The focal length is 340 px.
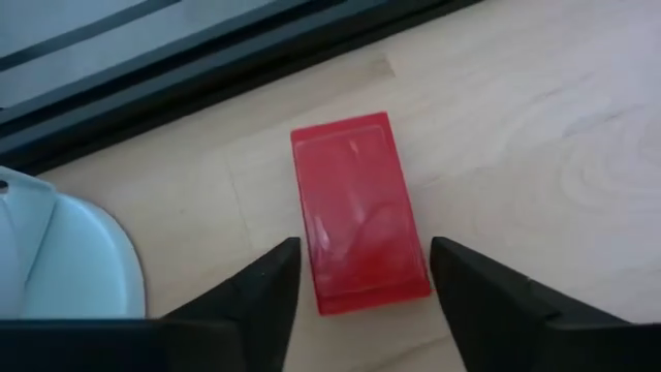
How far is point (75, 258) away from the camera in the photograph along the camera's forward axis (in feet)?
0.386

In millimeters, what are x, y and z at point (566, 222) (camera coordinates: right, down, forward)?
(78, 11, 110)

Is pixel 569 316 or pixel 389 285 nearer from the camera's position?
pixel 569 316

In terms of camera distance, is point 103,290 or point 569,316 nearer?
point 569,316

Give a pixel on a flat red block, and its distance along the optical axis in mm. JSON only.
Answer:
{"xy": [359, 211], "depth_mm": 104}

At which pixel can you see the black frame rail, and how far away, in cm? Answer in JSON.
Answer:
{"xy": [207, 62], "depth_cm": 12.6}

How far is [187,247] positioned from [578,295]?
134mm

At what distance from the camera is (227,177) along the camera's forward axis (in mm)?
131

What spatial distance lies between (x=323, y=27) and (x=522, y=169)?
9.0 centimetres

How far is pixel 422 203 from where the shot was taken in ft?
0.388

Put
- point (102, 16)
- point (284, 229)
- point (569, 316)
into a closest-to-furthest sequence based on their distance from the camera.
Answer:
point (569, 316)
point (284, 229)
point (102, 16)

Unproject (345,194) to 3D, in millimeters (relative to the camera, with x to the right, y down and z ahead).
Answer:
(4, 2, 107)

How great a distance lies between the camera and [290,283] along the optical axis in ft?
0.292

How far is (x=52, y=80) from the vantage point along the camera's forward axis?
154 millimetres

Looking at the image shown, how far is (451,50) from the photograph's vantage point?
0.133m

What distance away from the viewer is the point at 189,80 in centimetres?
12.8

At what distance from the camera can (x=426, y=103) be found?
0.128m

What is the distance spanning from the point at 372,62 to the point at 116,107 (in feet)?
0.331

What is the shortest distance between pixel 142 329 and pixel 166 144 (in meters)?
0.119
